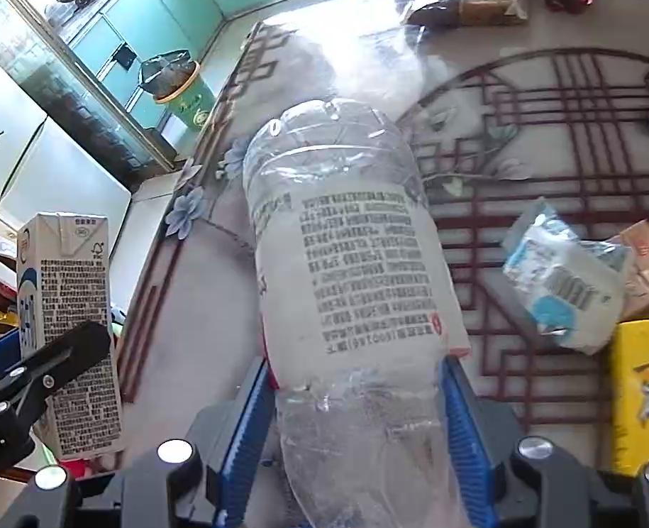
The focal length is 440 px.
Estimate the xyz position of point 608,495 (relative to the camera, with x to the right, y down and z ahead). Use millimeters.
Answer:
(53, 45, 62)

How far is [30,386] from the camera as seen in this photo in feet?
0.435

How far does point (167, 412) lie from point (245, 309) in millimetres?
117

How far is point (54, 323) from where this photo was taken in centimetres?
16.4

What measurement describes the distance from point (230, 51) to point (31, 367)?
8.505 feet

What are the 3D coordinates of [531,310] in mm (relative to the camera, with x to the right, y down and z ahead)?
(125, 29, 243)

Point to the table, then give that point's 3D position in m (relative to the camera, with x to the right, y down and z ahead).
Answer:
(330, 46), at (0.004, -0.285, 0.523)

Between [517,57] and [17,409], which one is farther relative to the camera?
[517,57]

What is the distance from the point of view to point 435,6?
1.419ft

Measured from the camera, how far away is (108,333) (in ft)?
0.579

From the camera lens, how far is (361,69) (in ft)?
1.542

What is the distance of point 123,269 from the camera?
5.688ft

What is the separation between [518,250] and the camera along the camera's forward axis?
26.8 centimetres

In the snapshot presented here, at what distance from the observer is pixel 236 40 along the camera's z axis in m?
2.389

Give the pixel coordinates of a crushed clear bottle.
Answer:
(351, 336)

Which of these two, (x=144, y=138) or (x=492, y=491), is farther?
(x=144, y=138)

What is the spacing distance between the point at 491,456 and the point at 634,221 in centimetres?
27.9

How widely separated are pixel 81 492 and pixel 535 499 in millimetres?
86

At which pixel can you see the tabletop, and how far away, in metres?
[572, 110], 0.327 metres
